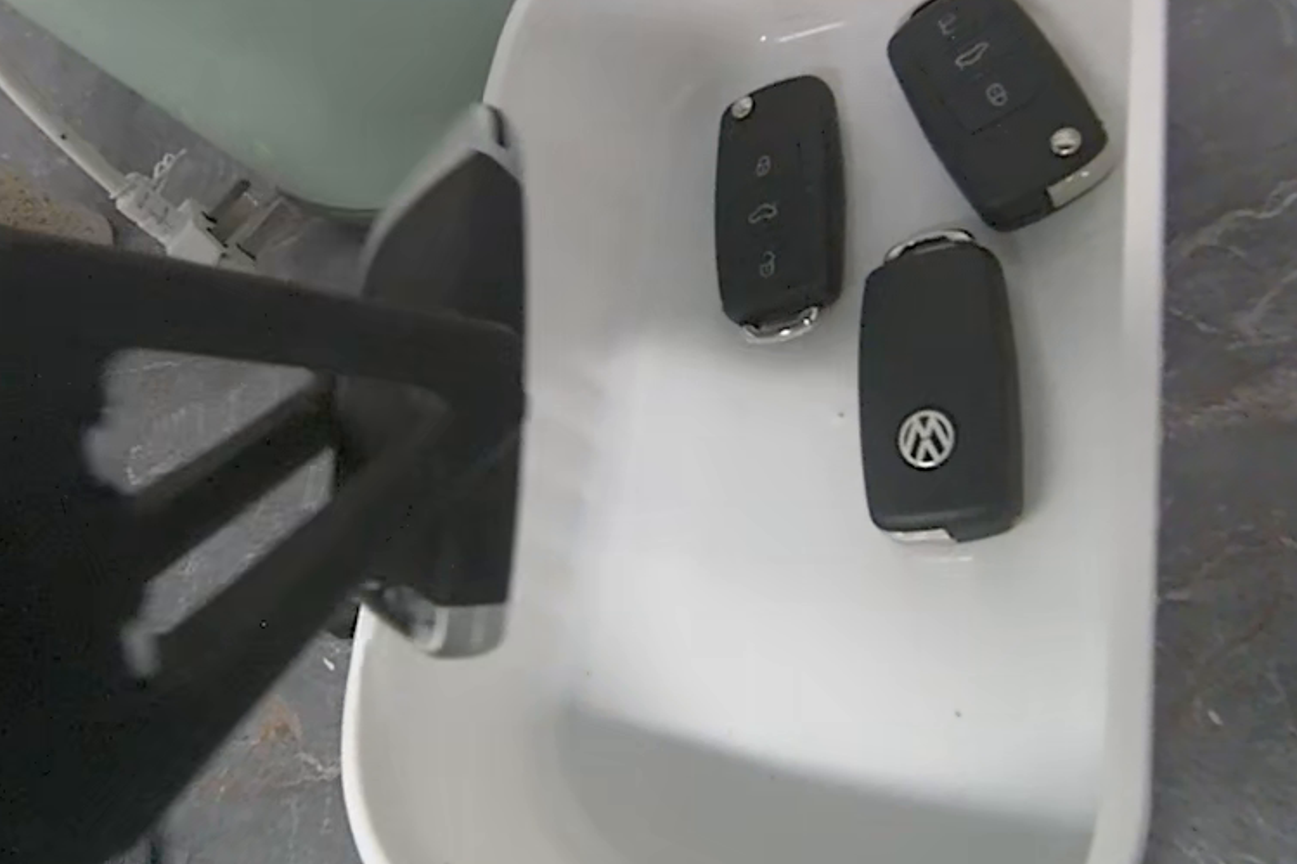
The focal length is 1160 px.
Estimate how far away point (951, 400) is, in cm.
25.3
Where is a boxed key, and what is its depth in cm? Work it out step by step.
Pixel: (939, 388)
Edge pixels: (931, 238), (946, 535)
Apparent size = sqrt((946 - 931)**2 + (535 - 238)**2) = 297 px
Physical size ~ 6.6 cm
Distance from the camera = focal length * physical size / apparent size = 1160 * 6.6 / 297 = 25.8 cm
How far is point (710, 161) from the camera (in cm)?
33.8
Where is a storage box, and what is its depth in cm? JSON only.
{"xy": [769, 811], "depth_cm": 25.8}
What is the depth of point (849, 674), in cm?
26.0
